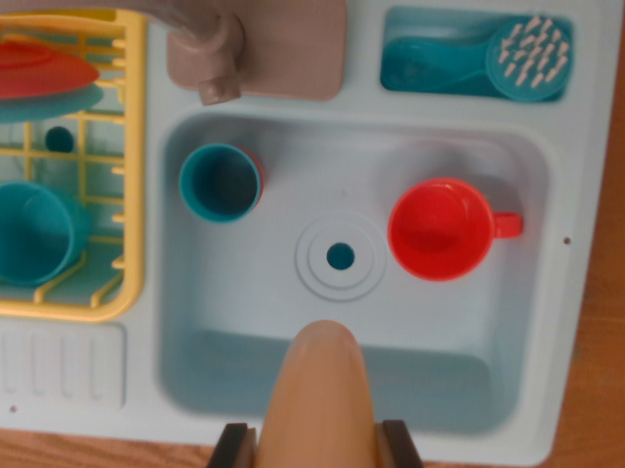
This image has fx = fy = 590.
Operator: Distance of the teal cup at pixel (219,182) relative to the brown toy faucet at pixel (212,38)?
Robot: 130 mm
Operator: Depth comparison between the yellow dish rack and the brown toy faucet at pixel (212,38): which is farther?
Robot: The yellow dish rack is farther.
